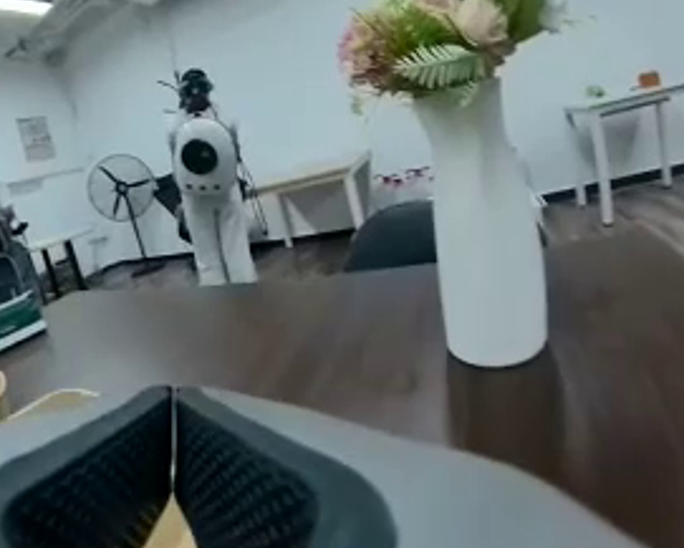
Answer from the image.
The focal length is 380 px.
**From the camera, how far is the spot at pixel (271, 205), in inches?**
138.1in.

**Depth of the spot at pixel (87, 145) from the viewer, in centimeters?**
366.3cm.

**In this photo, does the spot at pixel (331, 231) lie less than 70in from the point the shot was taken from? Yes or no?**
No.

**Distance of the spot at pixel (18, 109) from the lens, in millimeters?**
2827mm.

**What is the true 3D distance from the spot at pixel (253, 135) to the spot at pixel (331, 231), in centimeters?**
112.8cm.

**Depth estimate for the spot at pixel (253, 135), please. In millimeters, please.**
3283mm.

